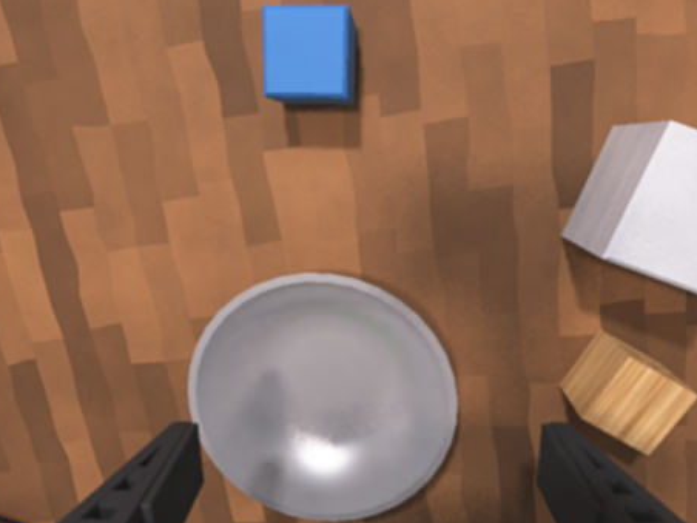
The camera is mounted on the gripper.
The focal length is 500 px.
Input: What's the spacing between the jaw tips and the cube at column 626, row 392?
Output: Estimated at 9.6 cm.
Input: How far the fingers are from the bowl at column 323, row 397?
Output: Close to 7.8 cm.
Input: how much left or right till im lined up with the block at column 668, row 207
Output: Close to 8.3 cm to the right.
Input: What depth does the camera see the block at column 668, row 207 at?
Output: It's 14.0 cm away.
